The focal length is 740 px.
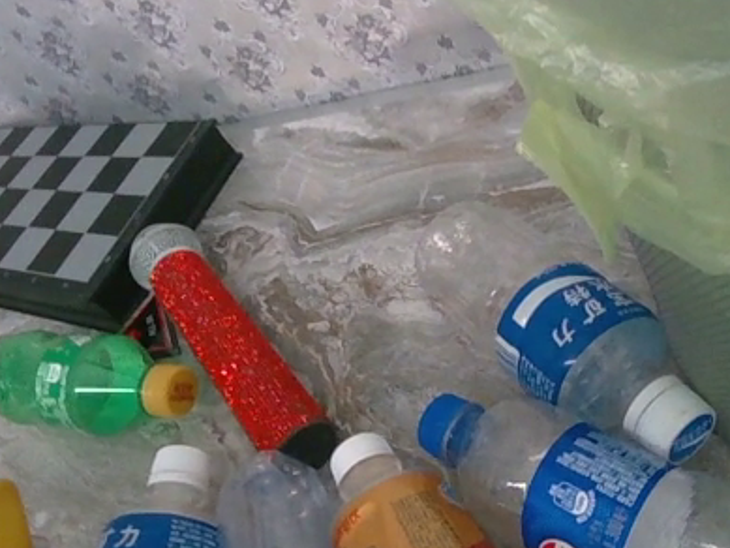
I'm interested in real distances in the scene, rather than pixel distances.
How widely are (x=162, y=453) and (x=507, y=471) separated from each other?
190 mm

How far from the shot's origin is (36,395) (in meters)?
0.450

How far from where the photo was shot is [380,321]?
43.8 centimetres

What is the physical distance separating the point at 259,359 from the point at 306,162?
20.5 centimetres

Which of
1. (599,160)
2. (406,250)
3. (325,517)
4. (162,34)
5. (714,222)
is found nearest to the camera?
(714,222)

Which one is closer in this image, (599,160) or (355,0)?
(599,160)

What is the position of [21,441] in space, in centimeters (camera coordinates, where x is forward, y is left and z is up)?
(51.3, 23.5, -11.5)

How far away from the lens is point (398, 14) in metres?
0.547

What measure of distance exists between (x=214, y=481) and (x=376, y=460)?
12.4 centimetres

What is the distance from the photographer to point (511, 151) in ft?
1.561

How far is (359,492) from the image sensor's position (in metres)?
0.331

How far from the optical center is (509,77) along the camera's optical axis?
52.4cm

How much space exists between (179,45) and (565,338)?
18.04 inches

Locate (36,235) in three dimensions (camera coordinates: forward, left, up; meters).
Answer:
(0.592, 0.263, 0.031)

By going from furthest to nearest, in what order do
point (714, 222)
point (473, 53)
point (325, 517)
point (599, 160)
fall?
1. point (473, 53)
2. point (325, 517)
3. point (599, 160)
4. point (714, 222)

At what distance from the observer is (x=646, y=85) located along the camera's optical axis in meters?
0.109

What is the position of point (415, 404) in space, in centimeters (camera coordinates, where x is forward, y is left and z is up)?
(39.3, -2.7, -6.9)

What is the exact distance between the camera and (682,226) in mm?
157

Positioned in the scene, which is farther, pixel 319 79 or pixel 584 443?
pixel 319 79

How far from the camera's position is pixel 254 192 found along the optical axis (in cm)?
57.1

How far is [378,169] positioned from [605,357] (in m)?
0.266

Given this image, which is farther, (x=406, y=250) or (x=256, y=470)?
(x=406, y=250)

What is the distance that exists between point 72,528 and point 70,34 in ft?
1.383
